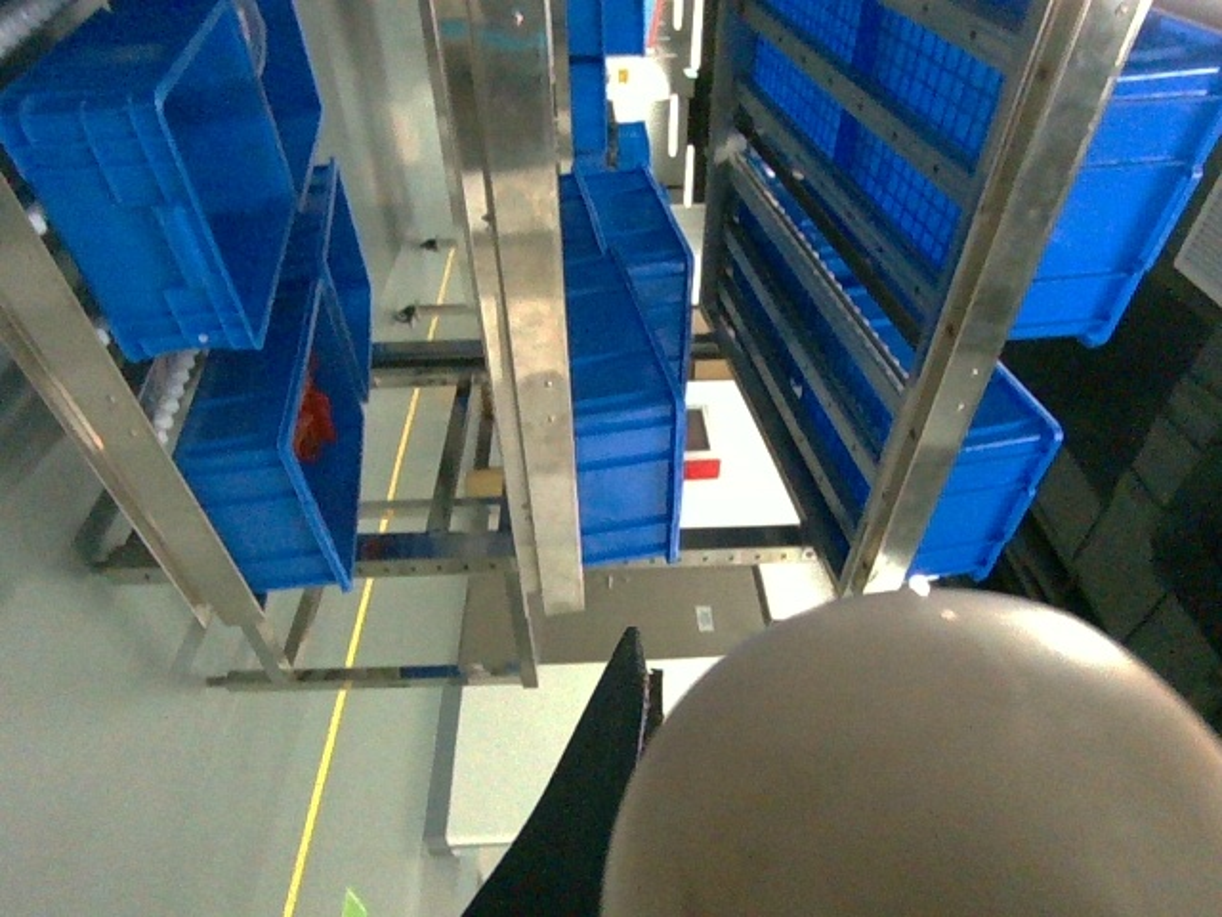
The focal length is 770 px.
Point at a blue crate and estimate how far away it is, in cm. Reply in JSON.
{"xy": [631, 421], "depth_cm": 104.4}
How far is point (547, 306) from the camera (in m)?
0.855
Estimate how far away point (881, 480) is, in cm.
112.6
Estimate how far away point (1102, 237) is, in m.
0.858
